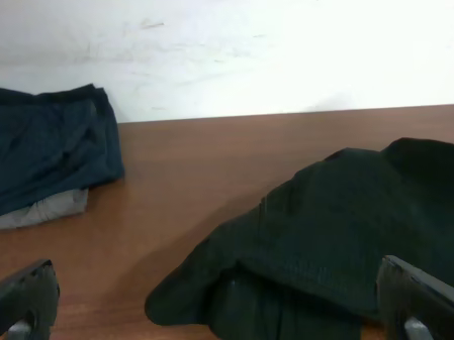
1. How far are the tips of the gripper jaws from the black fabric at x=10, y=149 (millimetres)? Return JSON.
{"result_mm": 446}
